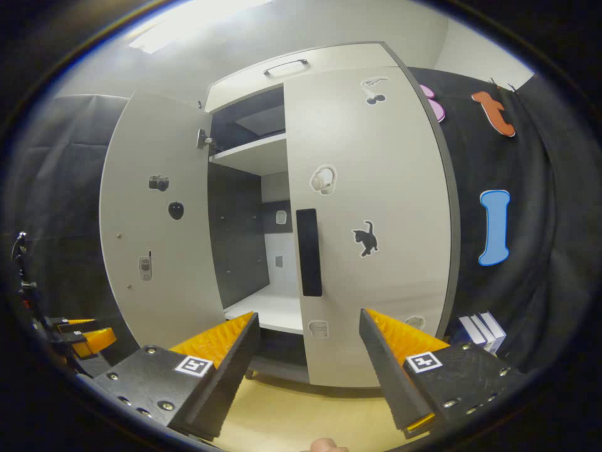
The distance between the lens and the spot at 240,290 is 54 centimetres.
The camera is separated from the spot at 355,231 by 28 centimetres.
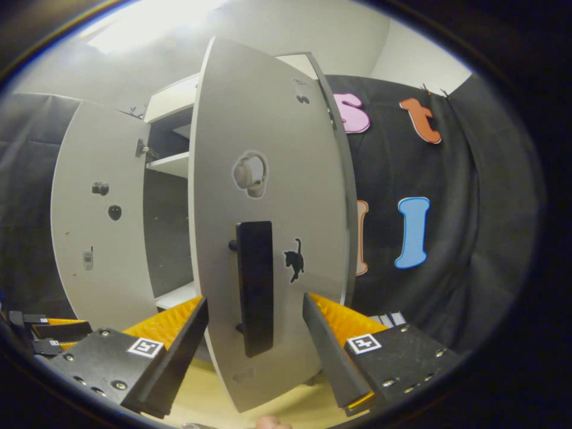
The distance between the lens and the spot at 267,136 is 19 centimetres.
The camera is separated from the spot at 196,154 by 14 centimetres.
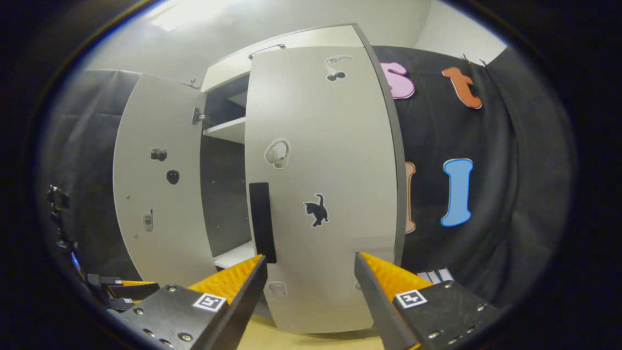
The distance between the lens and the spot at 292,190 is 18 centimetres.
The camera is separated from the spot at 318,273 by 17 centimetres.
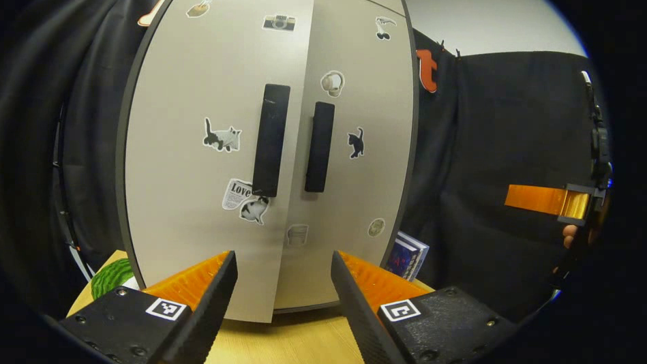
The distance between the lens and the spot at 174,159 is 21 centimetres.
The camera is separated from the spot at 307,148 by 30 centimetres.
